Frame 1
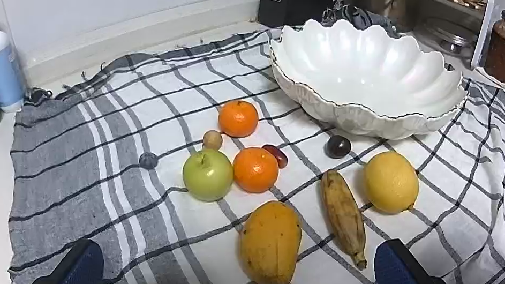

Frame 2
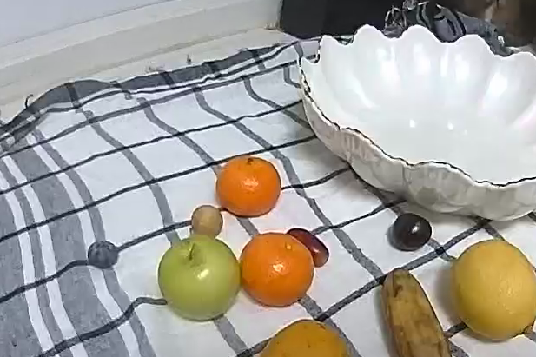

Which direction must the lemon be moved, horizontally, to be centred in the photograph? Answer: left
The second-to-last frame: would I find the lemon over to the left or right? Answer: right
